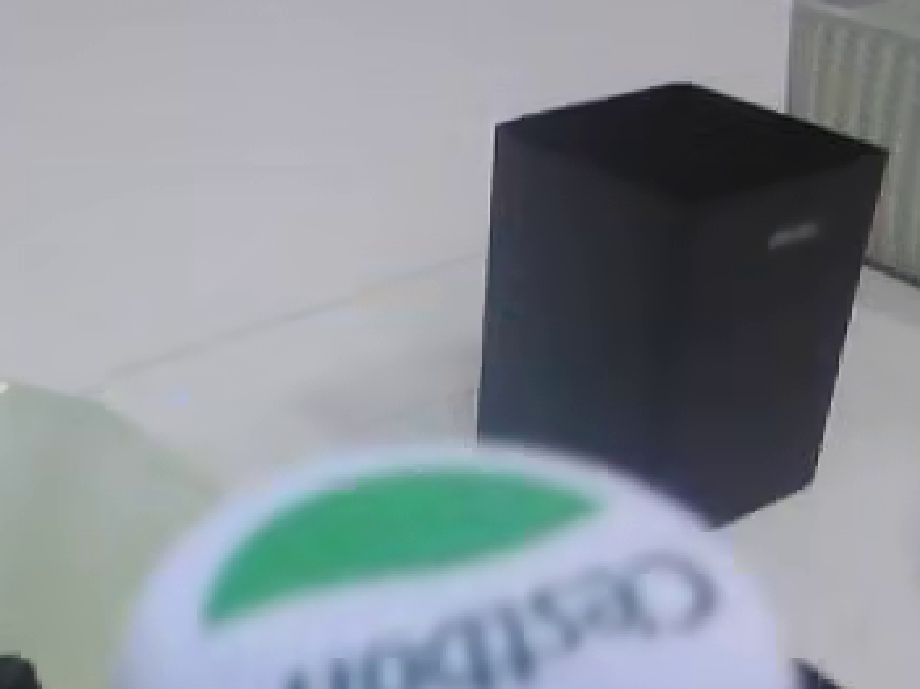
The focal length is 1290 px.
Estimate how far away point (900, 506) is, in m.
0.370
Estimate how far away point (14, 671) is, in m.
0.114
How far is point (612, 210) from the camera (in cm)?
31.3
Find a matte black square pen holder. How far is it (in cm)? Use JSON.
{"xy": [680, 226], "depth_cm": 29.8}
